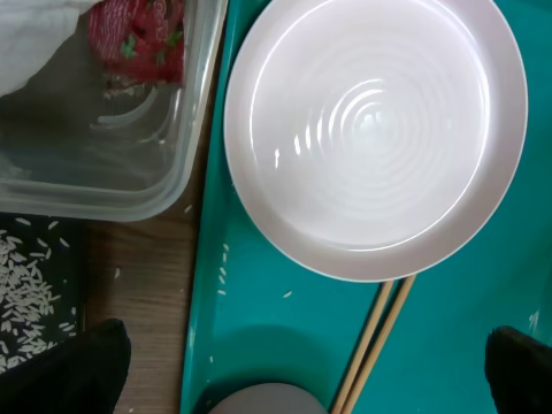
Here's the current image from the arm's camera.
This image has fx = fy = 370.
how far apart the surface at <296, 39> and the surface at <240, 32>

Approximately 0.030 m.

Please estimate how far the surface at <526, 50> lies from the surface at <285, 227>.

Approximately 0.200 m.

Report the point-to-point distance between the surface at <199, 144> and the surface at <205, 62>.

Approximately 0.097 m.

Under 0.16 m from the camera, the surface at <285, 227>? (Y/N)

N.

